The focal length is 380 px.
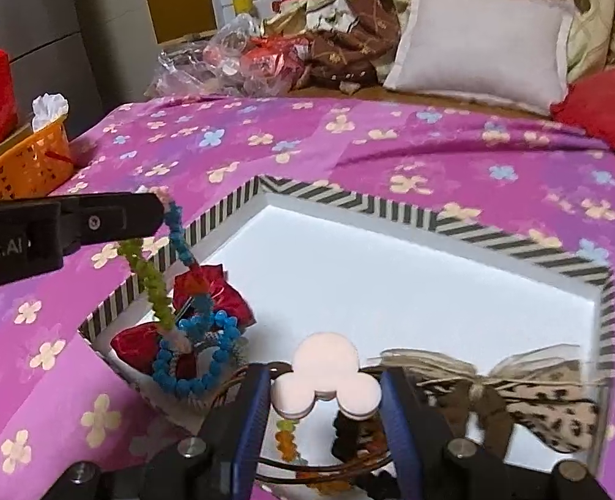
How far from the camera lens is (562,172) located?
0.378m

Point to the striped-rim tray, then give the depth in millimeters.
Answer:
(459, 225), 267 millimeters

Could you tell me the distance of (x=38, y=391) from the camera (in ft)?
0.772

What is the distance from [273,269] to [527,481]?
25.8 centimetres

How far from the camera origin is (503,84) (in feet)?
2.096

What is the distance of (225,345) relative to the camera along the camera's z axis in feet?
0.775

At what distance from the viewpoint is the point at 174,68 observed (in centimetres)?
82.1

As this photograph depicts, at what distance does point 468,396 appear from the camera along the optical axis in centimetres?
16.6

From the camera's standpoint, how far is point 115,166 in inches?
22.57

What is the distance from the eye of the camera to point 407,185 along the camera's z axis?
38.4 cm

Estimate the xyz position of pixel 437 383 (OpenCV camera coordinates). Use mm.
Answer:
(67, 68, 176)

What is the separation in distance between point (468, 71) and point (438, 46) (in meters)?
0.098

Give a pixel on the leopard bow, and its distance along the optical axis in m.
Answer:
(533, 399), 0.154 m

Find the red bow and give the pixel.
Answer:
[215, 287]

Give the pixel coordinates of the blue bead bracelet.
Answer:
(194, 363)

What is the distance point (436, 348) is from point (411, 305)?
0.040 m

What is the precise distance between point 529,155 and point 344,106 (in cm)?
32.2

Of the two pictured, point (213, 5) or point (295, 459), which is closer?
point (295, 459)

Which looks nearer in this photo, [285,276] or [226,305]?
[226,305]

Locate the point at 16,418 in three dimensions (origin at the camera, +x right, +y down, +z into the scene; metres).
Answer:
(-0.243, 0.131, 0.215)

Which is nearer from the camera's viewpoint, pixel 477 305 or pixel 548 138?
pixel 477 305
